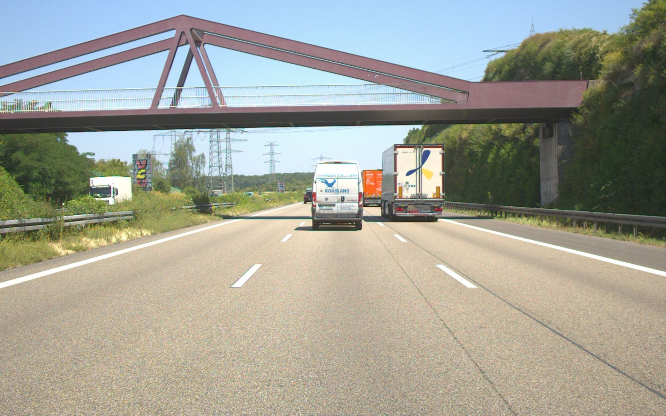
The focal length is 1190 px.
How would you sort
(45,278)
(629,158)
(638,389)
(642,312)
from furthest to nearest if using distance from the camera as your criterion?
(629,158), (45,278), (642,312), (638,389)

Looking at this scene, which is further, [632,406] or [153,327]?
[153,327]

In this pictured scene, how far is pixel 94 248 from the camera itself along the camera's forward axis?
3059 cm

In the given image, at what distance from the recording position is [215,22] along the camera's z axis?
6680 cm

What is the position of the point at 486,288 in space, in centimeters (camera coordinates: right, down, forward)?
(247, 133, 1891)

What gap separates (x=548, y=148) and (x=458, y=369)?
69.9 meters

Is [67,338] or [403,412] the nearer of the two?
[403,412]

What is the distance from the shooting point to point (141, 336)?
12572mm

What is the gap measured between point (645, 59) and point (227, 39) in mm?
28290

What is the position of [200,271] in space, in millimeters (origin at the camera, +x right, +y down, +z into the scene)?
(-2454, 1269, 22354)

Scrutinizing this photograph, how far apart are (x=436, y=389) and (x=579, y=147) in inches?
2348

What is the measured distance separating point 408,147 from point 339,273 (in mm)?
37695

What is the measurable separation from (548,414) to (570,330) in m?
5.10

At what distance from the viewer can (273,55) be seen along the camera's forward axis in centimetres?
7364

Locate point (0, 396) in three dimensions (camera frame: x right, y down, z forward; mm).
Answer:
(-2490, 1444, 8968)

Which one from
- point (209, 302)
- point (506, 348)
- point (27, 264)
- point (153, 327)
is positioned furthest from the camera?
point (27, 264)

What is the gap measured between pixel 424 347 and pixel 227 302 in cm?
531

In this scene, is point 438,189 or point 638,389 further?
point 438,189

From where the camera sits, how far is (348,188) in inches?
1794

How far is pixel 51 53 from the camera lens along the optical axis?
66.9 metres

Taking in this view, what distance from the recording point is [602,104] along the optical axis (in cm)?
6316

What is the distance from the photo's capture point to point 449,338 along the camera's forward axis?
12.5 metres

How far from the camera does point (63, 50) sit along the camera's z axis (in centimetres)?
6696
